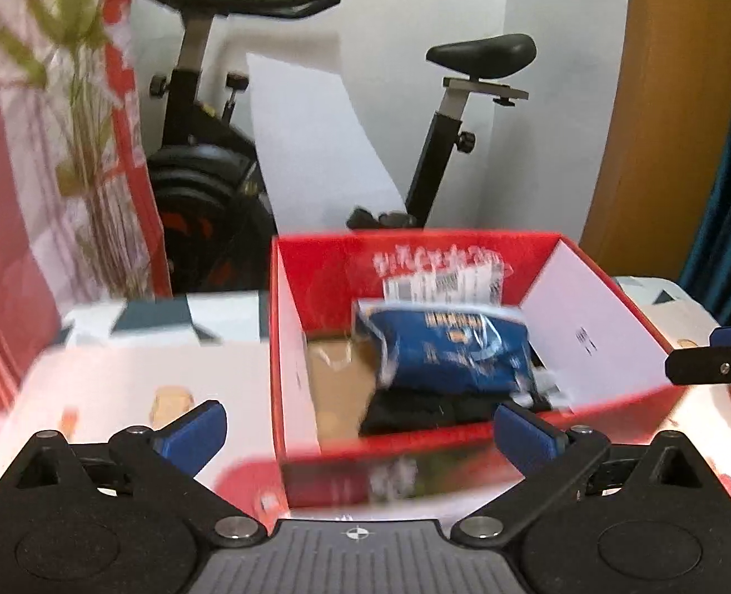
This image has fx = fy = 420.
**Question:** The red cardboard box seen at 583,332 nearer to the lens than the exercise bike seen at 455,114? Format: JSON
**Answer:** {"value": true}

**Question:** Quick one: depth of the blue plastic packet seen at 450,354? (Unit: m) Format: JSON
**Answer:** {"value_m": 0.340}

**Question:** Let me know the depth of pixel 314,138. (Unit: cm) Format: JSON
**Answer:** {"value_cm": 87.9}

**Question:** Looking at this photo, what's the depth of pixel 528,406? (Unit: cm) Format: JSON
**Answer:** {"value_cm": 33.4}

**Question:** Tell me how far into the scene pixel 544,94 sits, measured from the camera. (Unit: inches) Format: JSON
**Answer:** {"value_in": 34.0}

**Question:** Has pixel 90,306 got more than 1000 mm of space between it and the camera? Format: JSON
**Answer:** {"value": false}

